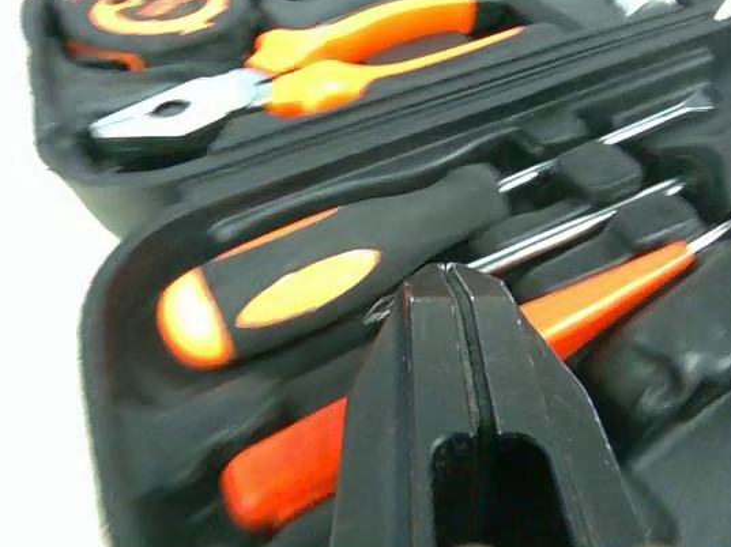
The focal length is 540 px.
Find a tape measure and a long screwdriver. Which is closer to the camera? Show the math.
Tape measure: at (168, 18), depth ≈ 17.1 cm
Long screwdriver: at (256, 297), depth ≈ 11.6 cm
Compare the depths: 11.6 < 17.1
Answer: long screwdriver
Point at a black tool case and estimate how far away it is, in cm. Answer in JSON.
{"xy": [689, 456], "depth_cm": 10.9}
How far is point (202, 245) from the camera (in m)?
0.127
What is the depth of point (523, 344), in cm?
6.9
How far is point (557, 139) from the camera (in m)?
0.153
